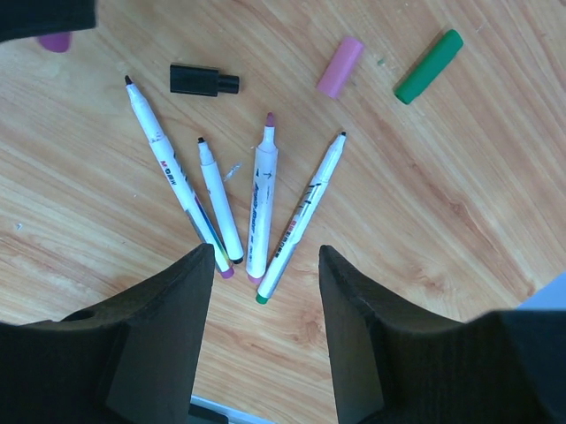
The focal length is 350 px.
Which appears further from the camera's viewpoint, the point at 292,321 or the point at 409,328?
the point at 292,321

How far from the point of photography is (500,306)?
1.022 feet

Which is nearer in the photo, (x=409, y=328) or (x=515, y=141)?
(x=409, y=328)

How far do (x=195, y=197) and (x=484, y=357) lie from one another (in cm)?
17.8

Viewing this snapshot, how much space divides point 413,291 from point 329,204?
11.8 cm

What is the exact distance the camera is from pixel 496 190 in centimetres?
24.7

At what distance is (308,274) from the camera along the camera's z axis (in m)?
0.25

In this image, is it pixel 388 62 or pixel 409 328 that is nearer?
pixel 409 328

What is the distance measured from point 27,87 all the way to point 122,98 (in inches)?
1.67

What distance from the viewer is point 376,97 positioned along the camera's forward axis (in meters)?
0.20

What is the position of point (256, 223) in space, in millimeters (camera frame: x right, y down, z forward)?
(-14, 9, 211)

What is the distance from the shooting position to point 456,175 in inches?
9.22

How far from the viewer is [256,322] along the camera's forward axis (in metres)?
0.27

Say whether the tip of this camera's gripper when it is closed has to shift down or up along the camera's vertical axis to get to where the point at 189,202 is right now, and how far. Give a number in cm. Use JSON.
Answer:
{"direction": "up", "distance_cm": 2.4}

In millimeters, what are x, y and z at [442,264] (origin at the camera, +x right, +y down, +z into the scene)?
(129, 44, 272)

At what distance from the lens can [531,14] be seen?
0.19 m

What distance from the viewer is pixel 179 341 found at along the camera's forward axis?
10.0 cm

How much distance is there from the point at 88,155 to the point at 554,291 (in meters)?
0.40

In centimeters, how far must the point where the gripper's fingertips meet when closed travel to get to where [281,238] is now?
8.3

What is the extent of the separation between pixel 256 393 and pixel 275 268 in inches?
5.79

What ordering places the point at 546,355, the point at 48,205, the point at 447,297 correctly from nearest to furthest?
the point at 546,355 < the point at 48,205 < the point at 447,297

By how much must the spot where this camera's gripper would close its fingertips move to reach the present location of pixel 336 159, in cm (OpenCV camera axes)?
(3.9, -4.9, 5.4)

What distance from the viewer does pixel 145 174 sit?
7.64 inches

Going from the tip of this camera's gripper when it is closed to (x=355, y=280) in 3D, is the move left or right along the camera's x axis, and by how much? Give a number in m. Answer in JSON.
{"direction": "right", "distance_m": 0.029}

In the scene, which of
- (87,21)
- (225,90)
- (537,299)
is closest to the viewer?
(87,21)

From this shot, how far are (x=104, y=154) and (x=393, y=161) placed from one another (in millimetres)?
171

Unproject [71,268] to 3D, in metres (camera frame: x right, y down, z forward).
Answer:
(-0.131, 0.037, 0.214)
